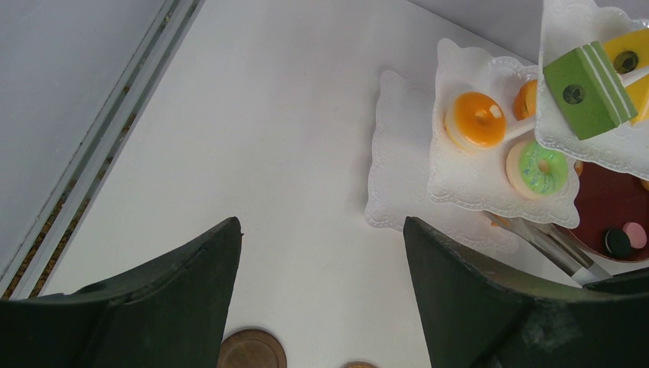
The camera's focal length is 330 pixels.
In the real world, how wide is the orange doughnut at (474, 120), in millimetres? -> 65 mm
Which lies at a shorter distance from the camera: the orange doughnut at (474, 120) or the pink biscuit? -> the orange doughnut
